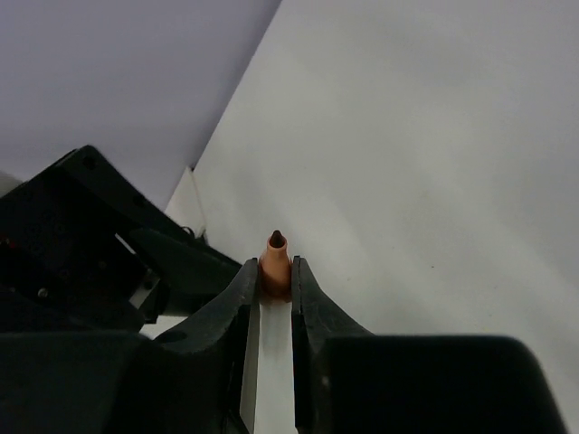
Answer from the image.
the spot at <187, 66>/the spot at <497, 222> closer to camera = the spot at <497, 222>
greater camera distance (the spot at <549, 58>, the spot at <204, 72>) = the spot at <204, 72>
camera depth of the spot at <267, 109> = 498mm
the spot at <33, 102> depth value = 546mm
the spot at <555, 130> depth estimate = 210mm
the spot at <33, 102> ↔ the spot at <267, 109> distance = 368mm
